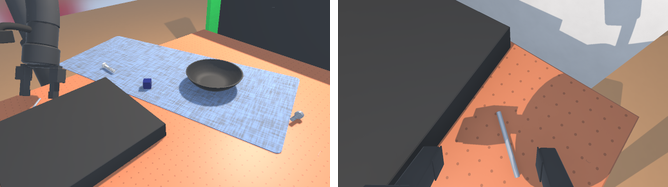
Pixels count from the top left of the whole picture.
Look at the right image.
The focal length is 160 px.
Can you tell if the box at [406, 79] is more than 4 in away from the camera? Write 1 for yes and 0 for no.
1
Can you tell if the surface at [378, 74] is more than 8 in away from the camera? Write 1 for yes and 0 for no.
0
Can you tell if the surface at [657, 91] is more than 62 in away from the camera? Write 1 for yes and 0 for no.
0
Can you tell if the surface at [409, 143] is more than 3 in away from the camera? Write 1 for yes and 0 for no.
1
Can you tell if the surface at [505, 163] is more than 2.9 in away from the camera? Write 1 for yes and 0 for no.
1
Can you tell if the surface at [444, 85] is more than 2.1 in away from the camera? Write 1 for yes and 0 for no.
1
